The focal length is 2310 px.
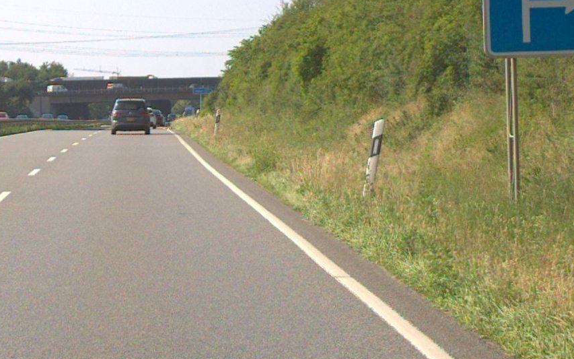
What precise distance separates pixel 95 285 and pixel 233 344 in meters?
4.23

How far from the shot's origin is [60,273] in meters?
19.4

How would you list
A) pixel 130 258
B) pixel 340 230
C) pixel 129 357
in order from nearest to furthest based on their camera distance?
pixel 129 357, pixel 130 258, pixel 340 230

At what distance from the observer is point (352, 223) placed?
2445cm

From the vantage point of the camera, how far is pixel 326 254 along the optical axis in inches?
846

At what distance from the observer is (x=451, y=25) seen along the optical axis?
4980 centimetres

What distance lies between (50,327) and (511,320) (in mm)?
2941

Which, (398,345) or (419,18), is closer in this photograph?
(398,345)

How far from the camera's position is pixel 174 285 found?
18.1m

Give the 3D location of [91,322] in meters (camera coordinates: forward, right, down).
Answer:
(15.02, -1.27, 0.93)

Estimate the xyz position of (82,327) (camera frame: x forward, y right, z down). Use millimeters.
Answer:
(14783, -1310, 944)

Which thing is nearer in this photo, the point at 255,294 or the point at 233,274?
the point at 255,294

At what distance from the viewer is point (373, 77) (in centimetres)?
6287

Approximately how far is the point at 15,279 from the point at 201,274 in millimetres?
1586

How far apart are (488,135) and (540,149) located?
729cm

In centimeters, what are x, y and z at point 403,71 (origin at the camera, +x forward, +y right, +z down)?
(5926, 298, -275)

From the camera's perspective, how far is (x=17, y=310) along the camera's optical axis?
15906mm

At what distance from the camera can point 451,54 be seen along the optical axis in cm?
4746

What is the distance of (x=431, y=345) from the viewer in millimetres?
13890

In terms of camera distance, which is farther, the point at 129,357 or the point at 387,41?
the point at 387,41

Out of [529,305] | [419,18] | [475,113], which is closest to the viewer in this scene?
[529,305]

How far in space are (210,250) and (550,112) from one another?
16.1 m

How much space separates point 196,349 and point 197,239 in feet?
33.8
